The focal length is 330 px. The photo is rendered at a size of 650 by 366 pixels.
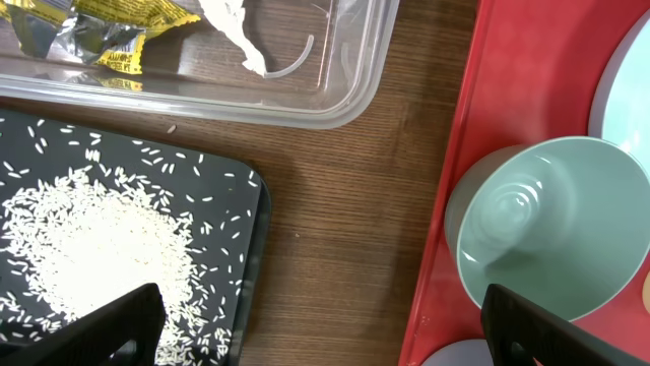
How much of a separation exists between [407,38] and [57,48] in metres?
0.198

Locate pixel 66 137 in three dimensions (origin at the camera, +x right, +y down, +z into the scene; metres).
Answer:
(-0.157, -0.028, 0.197)

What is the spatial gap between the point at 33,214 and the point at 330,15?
0.730ft

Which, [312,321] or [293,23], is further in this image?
[312,321]

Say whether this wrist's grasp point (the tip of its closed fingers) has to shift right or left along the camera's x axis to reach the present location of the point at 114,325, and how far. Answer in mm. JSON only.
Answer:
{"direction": "left", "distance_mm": 47}

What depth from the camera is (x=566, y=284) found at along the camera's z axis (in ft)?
0.713

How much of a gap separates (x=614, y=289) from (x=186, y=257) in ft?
0.891

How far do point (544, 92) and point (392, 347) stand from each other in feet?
0.710

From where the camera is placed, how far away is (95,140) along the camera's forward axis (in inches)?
7.83

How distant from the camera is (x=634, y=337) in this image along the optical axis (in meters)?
0.276

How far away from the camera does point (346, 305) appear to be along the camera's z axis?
0.247 meters

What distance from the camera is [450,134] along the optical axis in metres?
0.220

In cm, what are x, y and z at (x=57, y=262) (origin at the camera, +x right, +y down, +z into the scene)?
(-17.8, 5.2, 21.6)

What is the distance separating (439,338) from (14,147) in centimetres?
31.8

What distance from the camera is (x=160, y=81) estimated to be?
7.67 inches

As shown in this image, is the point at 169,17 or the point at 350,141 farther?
the point at 350,141

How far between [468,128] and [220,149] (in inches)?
6.42

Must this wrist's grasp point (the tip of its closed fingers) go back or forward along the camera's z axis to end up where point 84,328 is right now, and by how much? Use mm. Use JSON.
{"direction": "back", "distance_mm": 28}

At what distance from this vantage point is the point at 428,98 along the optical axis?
214 mm

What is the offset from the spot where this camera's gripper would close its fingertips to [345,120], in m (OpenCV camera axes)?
(0.008, -0.055, 0.016)

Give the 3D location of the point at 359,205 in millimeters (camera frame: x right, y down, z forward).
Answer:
(23, 15, 228)

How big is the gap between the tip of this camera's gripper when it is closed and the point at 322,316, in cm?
16.7

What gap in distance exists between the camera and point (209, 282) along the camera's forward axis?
0.752ft

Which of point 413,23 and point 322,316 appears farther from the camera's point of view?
point 322,316

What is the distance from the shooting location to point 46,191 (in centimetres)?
20.4
